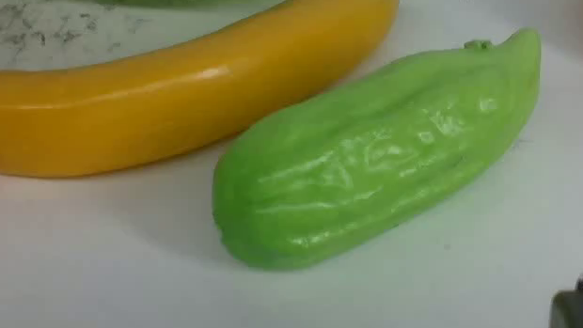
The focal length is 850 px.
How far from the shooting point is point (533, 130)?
306mm

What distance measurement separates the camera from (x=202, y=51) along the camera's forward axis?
29.9 centimetres

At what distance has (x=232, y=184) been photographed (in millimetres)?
246

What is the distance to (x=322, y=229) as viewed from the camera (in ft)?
0.807

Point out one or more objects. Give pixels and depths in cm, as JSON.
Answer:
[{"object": "gourd", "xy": [380, 149], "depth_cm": 24.9}, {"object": "banana", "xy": [165, 85], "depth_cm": 28.8}]

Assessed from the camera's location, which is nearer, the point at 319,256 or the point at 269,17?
the point at 319,256

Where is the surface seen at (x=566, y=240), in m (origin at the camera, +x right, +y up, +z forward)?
(0.088, -0.024, 0.268)

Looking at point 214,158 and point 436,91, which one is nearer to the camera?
point 436,91

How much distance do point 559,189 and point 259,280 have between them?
10.6 cm

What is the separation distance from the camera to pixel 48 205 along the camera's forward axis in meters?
0.294

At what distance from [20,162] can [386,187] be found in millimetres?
127

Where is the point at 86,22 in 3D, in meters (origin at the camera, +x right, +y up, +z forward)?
(-0.088, 0.061, 0.372)

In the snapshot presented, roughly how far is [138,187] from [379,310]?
0.096 metres

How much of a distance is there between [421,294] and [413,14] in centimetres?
15.0

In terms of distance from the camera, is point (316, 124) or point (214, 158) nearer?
point (316, 124)

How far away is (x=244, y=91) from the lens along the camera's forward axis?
298 millimetres

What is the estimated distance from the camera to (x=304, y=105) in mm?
255

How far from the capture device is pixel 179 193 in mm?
294
